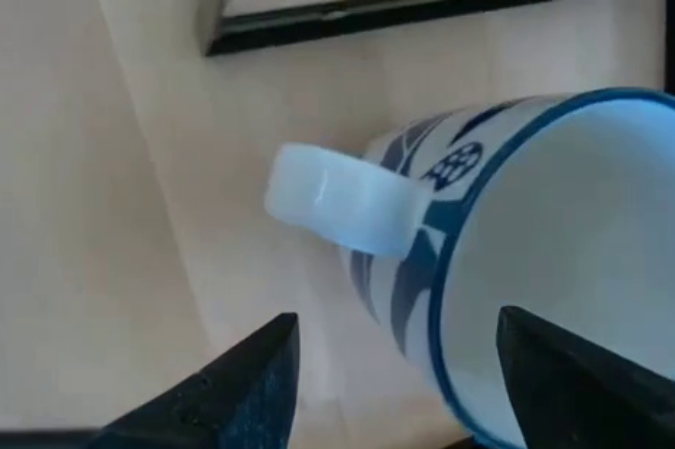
Next: overall length of the handle seen at (336,195). I need it in cm. Roughly is fine. Reply in plain English.
Answer:
3 cm end to end.
In this image, is the handle seen at (336,195) narrower than 4 cm? Return a boolean.
Answer:
True
camera to the handle seen at (336,195) distance pls
I need it in cm. Roughly is fine. Reply in plain English.
Answer:
The handle seen at (336,195) sits about 10 cm away.
Compute the depth of the mug seen at (432,207) in camera coordinates. I need it in cm. Roughly is fine. Reply in plain English.
Answer:
Maybe 10 cm.
